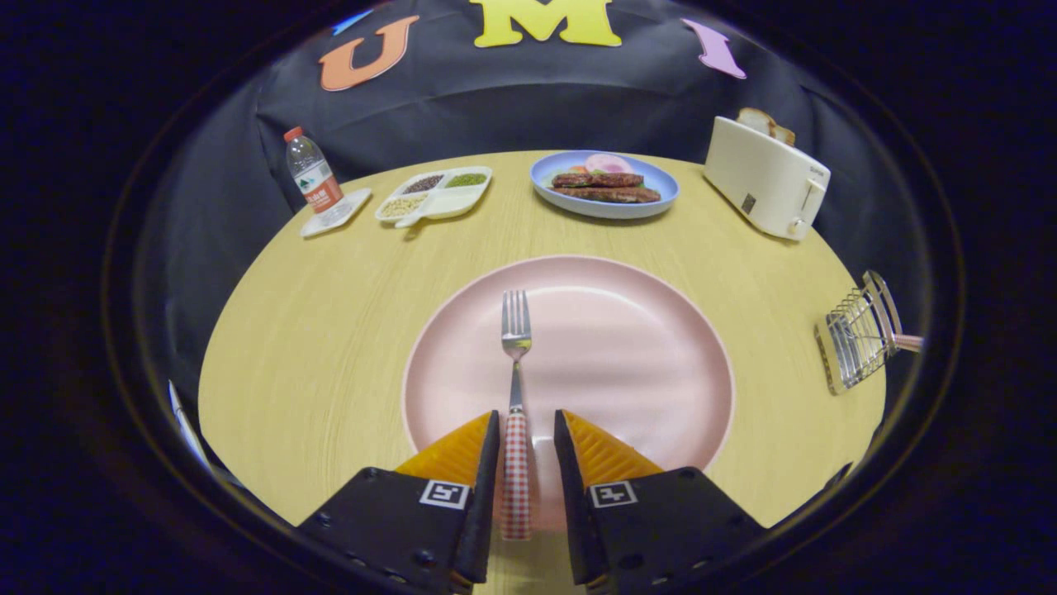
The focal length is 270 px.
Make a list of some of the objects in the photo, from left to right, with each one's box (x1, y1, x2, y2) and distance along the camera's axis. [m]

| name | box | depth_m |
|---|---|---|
| white divided tray | [375, 166, 492, 223] | 0.306 |
| pink plate | [402, 255, 734, 530] | 0.174 |
| blue plate | [530, 150, 680, 219] | 0.336 |
| cooked meat | [552, 187, 661, 203] | 0.257 |
| cooked meat | [552, 173, 643, 188] | 0.281 |

